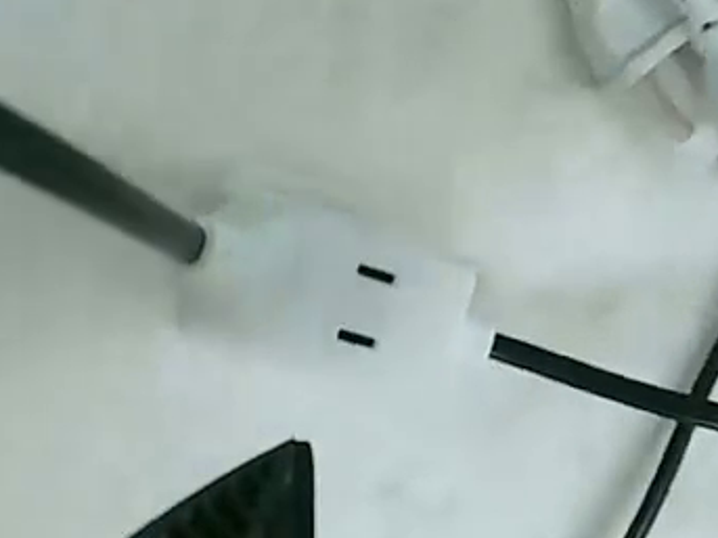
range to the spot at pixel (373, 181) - 182mm
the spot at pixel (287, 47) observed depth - 178mm
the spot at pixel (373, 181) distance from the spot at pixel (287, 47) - 29mm
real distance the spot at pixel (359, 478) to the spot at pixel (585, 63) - 94mm
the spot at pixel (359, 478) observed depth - 184mm
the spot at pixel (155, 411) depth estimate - 176mm
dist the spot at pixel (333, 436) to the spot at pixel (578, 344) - 54mm
